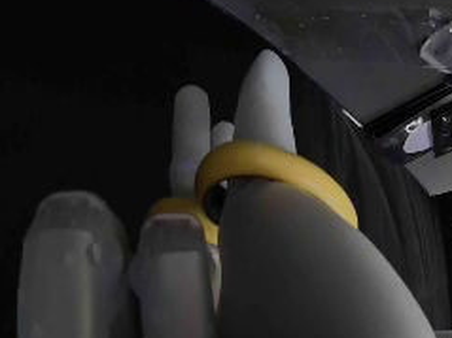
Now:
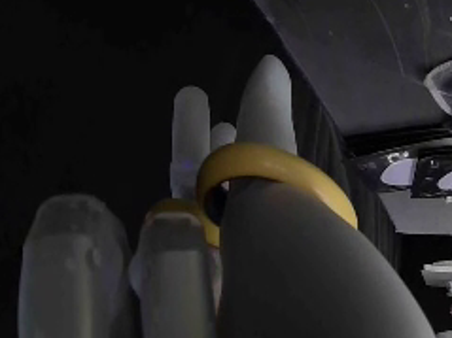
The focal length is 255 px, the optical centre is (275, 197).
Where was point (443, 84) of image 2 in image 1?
[435, 51]
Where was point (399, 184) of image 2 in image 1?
[421, 148]
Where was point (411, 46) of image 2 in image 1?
[401, 33]
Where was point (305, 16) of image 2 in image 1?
[313, 42]
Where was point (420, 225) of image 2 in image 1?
[451, 181]
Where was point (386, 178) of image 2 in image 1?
[408, 147]
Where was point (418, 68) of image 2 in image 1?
[412, 47]
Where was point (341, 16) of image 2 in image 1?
[341, 32]
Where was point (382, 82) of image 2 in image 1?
[386, 69]
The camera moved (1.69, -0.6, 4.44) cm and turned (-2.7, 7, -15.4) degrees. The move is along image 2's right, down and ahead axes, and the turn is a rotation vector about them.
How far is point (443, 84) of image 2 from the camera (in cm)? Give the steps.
In image 1: (435, 51)
Lens distortion: too large to triangulate
Estimated depth ≈ 18.9 cm
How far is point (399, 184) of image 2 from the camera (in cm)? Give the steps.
In image 1: (421, 148)
Lens distortion: too large to triangulate
Estimated depth ≈ 37.4 cm
